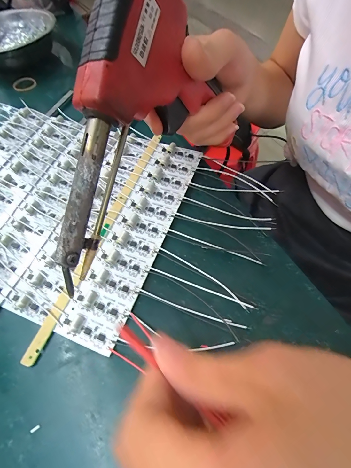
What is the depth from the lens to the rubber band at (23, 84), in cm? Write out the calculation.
Edge pixels: (13, 88), (35, 80)
Physical size across the view ≈ 3.2 cm
Apparent size = √((35 − 13)² + (88 − 80)²) = 23 px
Focal length ≈ 240 px
Depth = focal length × physical size ÷ apparent size = 240 × 3.2 ÷ 23 = 33.4 cm
